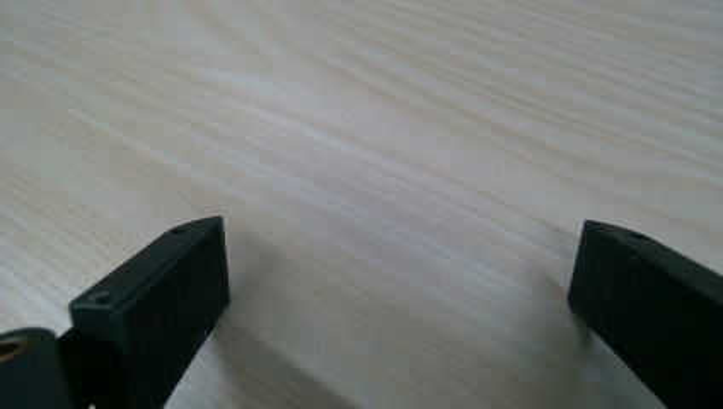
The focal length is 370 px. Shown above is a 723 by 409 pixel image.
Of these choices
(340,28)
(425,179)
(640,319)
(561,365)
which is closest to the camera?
(640,319)

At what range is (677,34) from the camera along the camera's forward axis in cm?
14.7

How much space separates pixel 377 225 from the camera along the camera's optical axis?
0.11 m

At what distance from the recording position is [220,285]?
0.264ft

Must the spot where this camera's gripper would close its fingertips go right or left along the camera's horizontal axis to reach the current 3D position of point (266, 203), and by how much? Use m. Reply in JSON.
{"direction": "left", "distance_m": 0.037}

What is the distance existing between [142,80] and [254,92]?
0.04m

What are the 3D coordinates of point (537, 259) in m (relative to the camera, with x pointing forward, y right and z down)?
(0.105, 0.050, 0.016)

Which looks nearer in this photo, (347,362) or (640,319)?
(640,319)

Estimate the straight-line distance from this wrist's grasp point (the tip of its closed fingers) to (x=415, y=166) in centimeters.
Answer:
2.2

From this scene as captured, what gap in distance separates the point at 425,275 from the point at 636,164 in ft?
0.26

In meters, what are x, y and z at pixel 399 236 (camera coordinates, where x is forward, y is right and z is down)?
(0.108, 0.011, 0.009)

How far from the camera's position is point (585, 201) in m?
0.11

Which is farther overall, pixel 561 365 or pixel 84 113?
pixel 84 113

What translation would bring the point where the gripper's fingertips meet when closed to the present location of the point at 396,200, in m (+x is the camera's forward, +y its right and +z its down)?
(0.001, 0.002, -0.008)

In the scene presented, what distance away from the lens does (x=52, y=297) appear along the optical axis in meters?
0.10

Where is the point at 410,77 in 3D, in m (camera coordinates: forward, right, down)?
(0.136, 0.018, -0.046)

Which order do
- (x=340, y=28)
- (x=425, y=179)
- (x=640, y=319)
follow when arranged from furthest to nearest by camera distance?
1. (x=340, y=28)
2. (x=425, y=179)
3. (x=640, y=319)

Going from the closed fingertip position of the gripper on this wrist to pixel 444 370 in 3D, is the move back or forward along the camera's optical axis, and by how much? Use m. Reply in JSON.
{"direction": "back", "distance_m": 0.020}

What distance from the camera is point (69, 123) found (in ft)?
0.41

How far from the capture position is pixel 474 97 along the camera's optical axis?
0.13 m

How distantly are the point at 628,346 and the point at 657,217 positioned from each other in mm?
61

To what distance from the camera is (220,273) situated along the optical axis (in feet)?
0.26

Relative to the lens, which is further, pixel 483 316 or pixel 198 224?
pixel 483 316

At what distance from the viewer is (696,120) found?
0.13m

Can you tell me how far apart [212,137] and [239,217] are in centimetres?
3.2

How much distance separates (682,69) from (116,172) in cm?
20.4

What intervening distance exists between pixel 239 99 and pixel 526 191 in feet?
0.33
